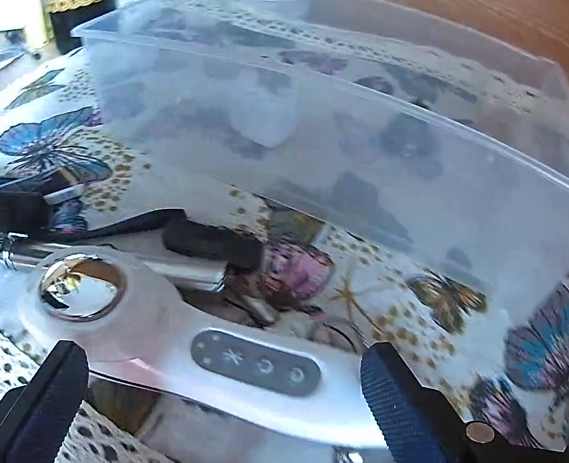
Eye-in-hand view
The depth of point column 186, row 411 is 12 centimeters.
The z-distance from the camera to point column 546, row 343 is 16 centimeters.
The estimated depth of point column 123, row 229 from the camera is 18 centimeters.
Depth comparison of point column 511, row 30 and point column 450, row 284: the farther is point column 511, row 30.
Looking through the camera, point column 277, row 95 is about 16 centimeters away.
The camera sees point column 363, row 247 at a depth of 19 centimeters.
